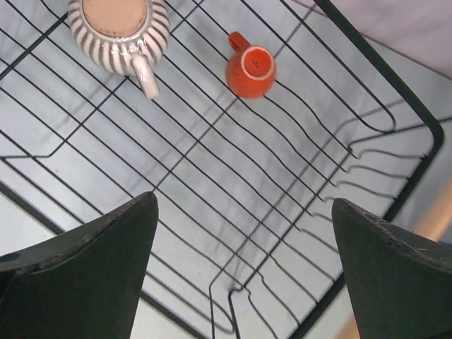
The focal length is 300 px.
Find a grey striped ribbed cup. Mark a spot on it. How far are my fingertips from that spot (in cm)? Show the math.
Where the fingertips would meet: pixel (243, 207), depth ~ 14.9 cm
Grey striped ribbed cup: pixel (119, 27), depth ~ 29.5 cm
Forward = object depth - fingertip depth = 29.5 - 14.9 = 14.6 cm
Right of the fingertips ~ -12.3 cm
Down from the fingertips ~ -15.8 cm
Total distance = sqrt(forward**2 + right**2 + down**2) = sqrt(14.6**2 + (-12.3)**2 + (-15.8)**2) = 24.8 cm
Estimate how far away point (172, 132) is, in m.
0.402
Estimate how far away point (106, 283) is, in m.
0.098
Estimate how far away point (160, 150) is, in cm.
39.9
